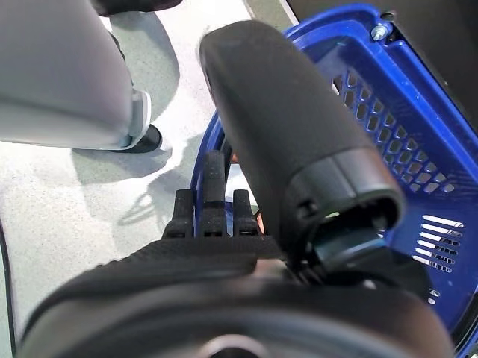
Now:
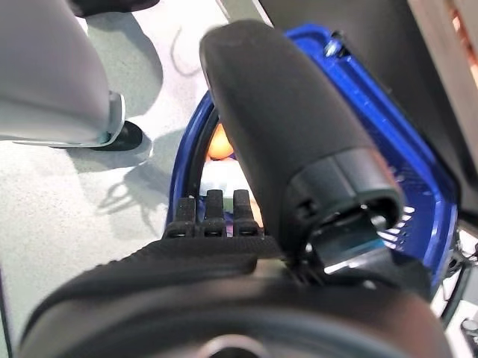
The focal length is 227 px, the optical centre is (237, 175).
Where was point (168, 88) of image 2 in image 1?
[188, 88]
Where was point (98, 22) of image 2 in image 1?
[120, 20]
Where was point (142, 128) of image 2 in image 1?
[160, 130]
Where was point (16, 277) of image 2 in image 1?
[26, 282]
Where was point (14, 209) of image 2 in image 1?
[28, 210]
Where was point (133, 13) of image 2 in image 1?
[156, 13]
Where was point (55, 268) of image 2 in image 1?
[66, 273]
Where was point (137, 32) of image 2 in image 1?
[160, 31]
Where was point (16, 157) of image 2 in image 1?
[33, 157]
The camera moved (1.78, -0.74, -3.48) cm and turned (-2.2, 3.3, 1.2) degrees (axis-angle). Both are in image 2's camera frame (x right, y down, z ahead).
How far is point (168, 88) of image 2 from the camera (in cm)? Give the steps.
Same point in image 1: (188, 88)
Lens distortion: small
Without the rotation = (188, 88) rotated by (2.2, -3.3, -1.2) degrees = (171, 78)
Shift in y = 78 - 88 = -10 px
Pixels from centre = 78 - 175 = -97 px
Depth = (focal length · move down - pixels from centre · move ahead) / shift = (227 · (-0.74) - (-97) · (-3.48)) / (-10) = (-167.98 - 337.56) / (-10) = -505.54 / (-10) = 50.6 cm
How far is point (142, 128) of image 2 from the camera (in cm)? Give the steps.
Same point in image 1: (160, 130)
Lens distortion: small
Without the rotation = (160, 130) rotated by (2.2, -3.3, -1.2) degrees = (143, 122)
Shift in y = 122 - 128 = -6 px, too small to triangulate
Estimated depth ≈ 50.2 cm
